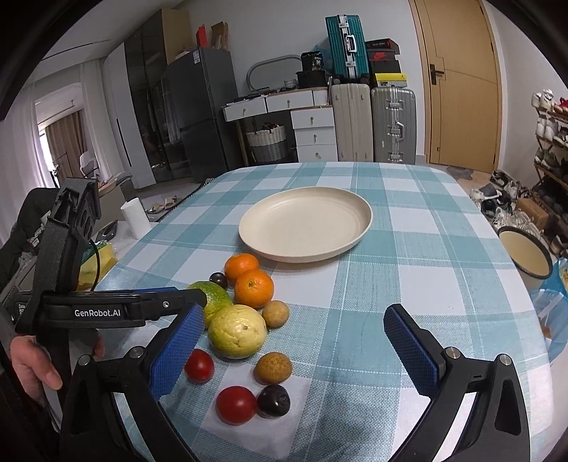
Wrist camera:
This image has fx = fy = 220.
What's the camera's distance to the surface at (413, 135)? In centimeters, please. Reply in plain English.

About 136.8 centimetres.

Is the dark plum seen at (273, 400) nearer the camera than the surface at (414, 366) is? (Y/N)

N

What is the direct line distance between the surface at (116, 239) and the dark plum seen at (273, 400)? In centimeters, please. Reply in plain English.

Looks like 88.5 centimetres.

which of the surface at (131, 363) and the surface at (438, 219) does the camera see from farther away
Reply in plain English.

The surface at (438, 219), by depth.

